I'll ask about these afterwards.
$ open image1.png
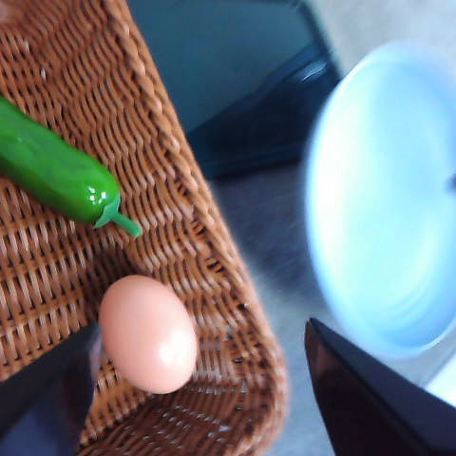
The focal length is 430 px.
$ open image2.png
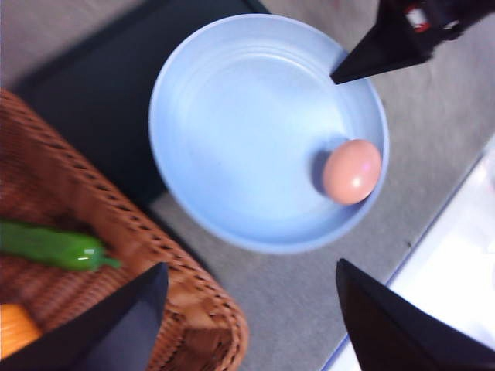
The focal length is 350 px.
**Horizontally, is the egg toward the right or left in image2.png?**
right

